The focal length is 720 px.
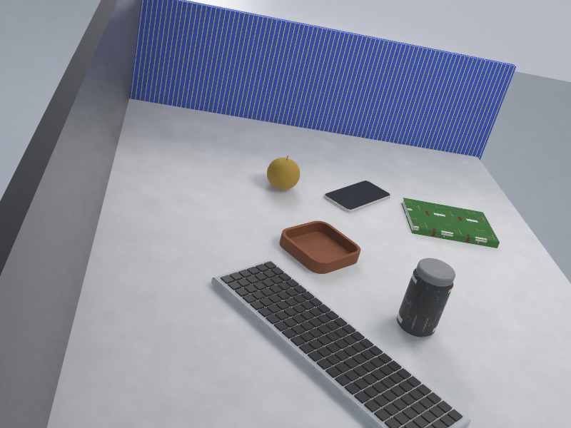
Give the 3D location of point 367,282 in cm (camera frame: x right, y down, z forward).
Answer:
(14.7, 12.2, 129.1)

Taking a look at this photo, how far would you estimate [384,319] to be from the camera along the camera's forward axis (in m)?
1.204

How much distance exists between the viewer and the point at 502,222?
5.343 feet

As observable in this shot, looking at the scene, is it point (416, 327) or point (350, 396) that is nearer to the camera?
point (350, 396)

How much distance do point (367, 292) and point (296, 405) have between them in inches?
13.07

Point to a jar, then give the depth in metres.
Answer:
[426,297], 1.138 metres

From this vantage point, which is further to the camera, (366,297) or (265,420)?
(366,297)

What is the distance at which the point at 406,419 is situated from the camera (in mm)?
983

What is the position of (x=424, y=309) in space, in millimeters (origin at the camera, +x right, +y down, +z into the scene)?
(221, 152, 1149)

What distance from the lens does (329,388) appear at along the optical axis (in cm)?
102.3

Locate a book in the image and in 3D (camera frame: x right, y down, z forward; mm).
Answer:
(449, 222), at (348, 19, 1534)

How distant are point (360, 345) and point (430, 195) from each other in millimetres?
653

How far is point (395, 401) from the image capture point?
3.311ft

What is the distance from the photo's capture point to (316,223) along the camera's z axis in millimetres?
1391

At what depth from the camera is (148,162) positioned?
4.941 ft

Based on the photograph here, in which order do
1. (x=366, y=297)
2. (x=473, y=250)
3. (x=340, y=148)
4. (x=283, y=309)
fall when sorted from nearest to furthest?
(x=283, y=309) < (x=366, y=297) < (x=473, y=250) < (x=340, y=148)

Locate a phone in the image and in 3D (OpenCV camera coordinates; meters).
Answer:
(357,196), at (0.155, -0.038, 1.562)

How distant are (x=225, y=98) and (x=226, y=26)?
18.1 cm

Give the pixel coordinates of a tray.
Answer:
(320,247)

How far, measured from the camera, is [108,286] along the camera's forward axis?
1119 mm

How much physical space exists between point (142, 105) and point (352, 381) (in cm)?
99.0
